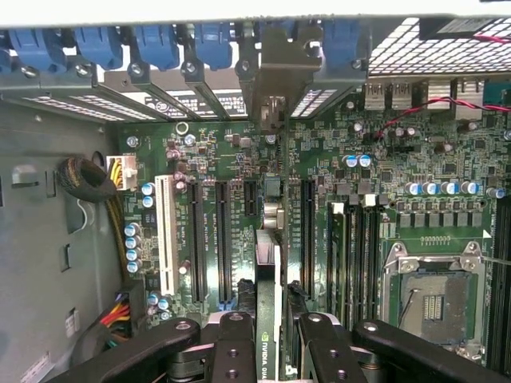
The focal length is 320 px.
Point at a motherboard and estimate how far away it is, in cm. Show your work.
Position in the image: (370, 213)
Edges: (127, 252), (494, 226)
Size in pixels = sqrt((494 - 127)**2 + (252 - 226)**2) = 368 px
Physical size ~ 27.1 cm
Depth = focal length * physical size / size in pixels = 320 * 27.1 / 368 = 23.6 cm
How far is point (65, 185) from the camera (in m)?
0.166
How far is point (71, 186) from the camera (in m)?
0.167
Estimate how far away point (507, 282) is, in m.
0.232
